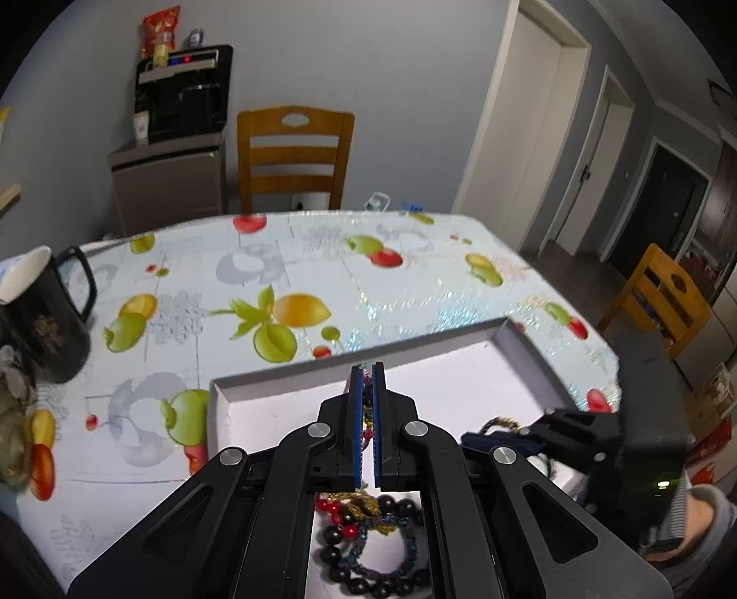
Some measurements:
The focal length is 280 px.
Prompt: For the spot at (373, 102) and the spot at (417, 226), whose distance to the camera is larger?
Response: the spot at (373, 102)

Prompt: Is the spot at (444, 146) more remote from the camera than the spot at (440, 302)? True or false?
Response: true

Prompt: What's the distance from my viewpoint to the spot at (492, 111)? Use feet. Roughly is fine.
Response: 4 feet

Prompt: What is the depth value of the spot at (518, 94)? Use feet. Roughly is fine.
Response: 4 feet

